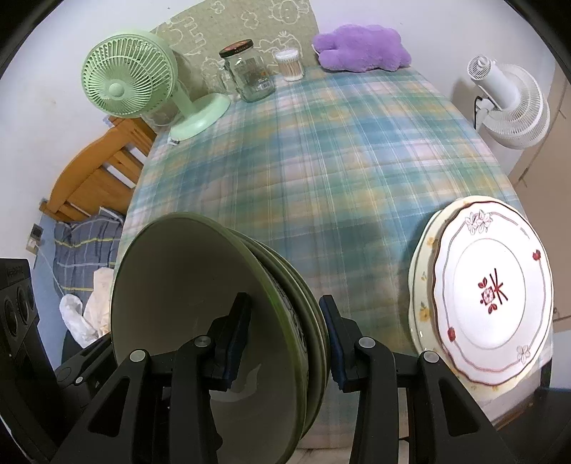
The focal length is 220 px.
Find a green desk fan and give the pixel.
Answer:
(125,78)

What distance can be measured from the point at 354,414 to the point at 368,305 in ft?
0.377

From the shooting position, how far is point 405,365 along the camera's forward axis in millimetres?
66

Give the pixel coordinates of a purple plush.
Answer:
(360, 46)

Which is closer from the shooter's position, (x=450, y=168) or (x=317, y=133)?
(x=450, y=168)

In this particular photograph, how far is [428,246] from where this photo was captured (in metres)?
0.164

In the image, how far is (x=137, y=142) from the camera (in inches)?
20.75

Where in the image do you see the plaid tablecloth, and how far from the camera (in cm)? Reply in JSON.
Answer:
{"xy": [339, 160], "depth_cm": 27.6}

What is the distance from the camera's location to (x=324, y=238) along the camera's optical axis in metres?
0.241

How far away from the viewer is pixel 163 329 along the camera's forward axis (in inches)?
4.78

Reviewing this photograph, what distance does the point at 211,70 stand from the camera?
0.410 m

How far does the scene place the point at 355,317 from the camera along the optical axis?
201 mm

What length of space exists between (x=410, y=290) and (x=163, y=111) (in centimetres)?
71.7

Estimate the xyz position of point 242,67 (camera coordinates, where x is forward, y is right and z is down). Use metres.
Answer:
(0.321, -0.080, -0.346)

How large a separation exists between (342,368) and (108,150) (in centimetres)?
84.9

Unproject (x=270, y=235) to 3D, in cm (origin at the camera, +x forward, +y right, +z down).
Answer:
(26.2, -1.5, -1.1)

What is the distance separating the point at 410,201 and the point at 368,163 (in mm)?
77

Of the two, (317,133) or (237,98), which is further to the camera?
(237,98)

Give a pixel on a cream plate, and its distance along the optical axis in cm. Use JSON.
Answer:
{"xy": [421, 271], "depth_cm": 15.9}

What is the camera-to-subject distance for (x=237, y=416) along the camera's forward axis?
0.098 metres

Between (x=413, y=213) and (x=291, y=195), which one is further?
(x=291, y=195)

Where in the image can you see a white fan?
(510, 104)

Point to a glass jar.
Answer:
(249, 71)
